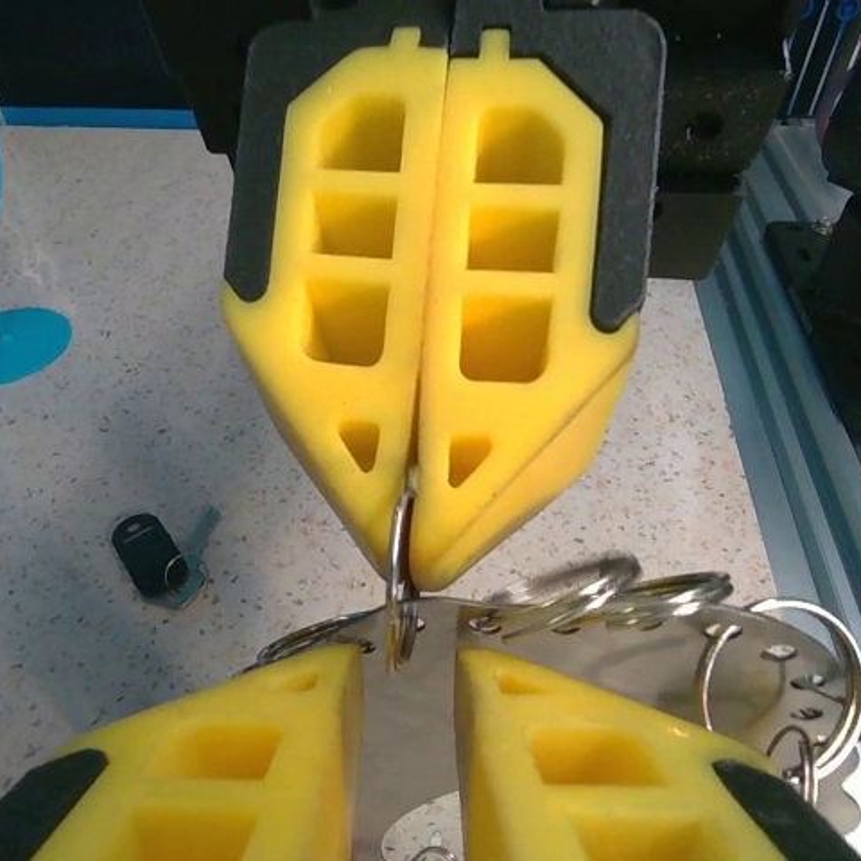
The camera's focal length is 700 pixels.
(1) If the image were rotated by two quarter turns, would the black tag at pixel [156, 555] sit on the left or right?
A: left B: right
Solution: B
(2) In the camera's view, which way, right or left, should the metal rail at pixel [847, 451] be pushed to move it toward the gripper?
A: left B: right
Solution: A
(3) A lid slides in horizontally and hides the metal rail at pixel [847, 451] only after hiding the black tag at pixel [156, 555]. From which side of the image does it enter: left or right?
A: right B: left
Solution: B
